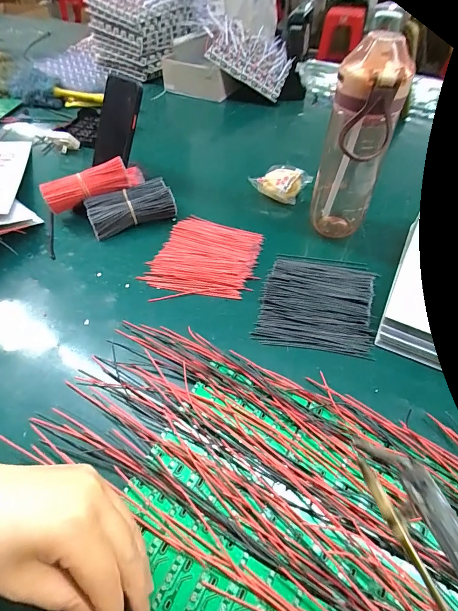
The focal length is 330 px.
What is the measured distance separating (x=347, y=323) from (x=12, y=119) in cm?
79.0

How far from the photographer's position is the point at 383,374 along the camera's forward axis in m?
0.330

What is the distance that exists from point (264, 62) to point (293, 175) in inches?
17.97

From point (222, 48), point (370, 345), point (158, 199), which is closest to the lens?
point (370, 345)

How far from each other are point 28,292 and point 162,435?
0.254 m

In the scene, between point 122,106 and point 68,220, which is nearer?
point 68,220

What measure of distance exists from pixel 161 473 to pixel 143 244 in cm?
29.9

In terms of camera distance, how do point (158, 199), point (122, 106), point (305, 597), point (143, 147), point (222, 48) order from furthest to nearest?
point (222, 48)
point (143, 147)
point (122, 106)
point (158, 199)
point (305, 597)

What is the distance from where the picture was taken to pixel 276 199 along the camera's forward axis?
0.522m

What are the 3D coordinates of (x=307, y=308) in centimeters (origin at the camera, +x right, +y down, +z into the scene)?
(8.8, 0.3, 37.7)

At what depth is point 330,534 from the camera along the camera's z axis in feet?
0.796

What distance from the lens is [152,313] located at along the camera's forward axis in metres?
0.380

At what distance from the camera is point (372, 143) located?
1.187 ft

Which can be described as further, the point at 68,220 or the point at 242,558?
the point at 68,220

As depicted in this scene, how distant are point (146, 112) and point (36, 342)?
1.975 feet

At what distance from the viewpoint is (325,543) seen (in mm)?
240

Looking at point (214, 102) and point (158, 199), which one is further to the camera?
point (214, 102)

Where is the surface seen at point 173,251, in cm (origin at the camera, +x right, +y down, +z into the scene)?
(-7.3, -7.1, 43.8)

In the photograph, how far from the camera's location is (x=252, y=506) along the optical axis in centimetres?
25.2

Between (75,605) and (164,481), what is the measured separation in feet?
0.303

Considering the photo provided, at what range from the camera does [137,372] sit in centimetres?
33.5

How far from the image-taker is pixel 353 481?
263 mm

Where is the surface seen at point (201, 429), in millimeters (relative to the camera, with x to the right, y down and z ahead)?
(-24, 108, 291)
